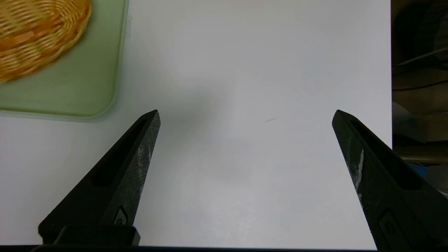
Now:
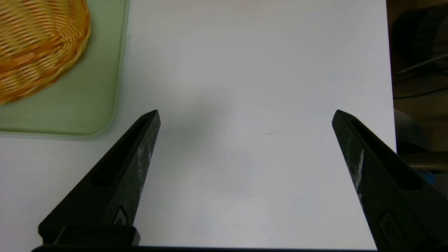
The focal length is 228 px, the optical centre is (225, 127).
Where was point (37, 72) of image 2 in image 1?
[37, 51]
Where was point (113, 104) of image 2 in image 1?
[114, 86]
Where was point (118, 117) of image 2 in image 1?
[119, 100]
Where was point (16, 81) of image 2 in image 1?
[16, 60]
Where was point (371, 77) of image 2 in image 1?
[371, 67]
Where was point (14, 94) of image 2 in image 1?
[14, 73]
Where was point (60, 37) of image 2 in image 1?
[60, 16]
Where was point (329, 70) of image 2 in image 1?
[330, 59]
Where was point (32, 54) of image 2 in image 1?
[31, 33]
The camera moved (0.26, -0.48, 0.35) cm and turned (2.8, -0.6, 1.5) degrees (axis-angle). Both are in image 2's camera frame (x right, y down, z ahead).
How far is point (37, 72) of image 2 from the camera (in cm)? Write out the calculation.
In image 1: (37, 51)
Lens distortion: small
Corrected for the turn = (37, 51) rotated by (-2.8, 0.6, -1.5) degrees = (42, 69)
Parallax in x = 42 - 37 = 5 px, too small to triangulate
Estimated depth ≈ 25.7 cm
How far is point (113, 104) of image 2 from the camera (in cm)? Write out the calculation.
In image 1: (114, 86)
Lens distortion: small
Corrected for the turn = (114, 86) rotated by (-2.8, 0.6, -1.5) degrees = (117, 100)
Parallax in x = 117 - 113 = 4 px, too small to triangulate
Estimated depth ≈ 28.0 cm
